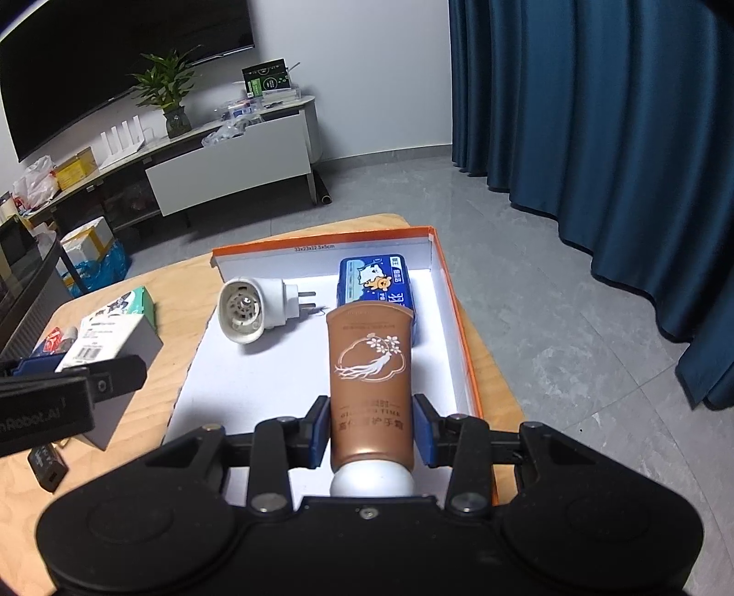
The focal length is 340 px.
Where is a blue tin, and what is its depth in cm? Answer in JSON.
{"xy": [376, 279], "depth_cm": 28.4}
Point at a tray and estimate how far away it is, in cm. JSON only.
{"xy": [320, 241], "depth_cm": 32.5}
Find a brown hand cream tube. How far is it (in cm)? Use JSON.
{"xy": [369, 366], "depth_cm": 14.4}
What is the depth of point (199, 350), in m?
0.29
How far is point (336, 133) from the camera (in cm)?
151.2
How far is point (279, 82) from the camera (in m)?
1.18
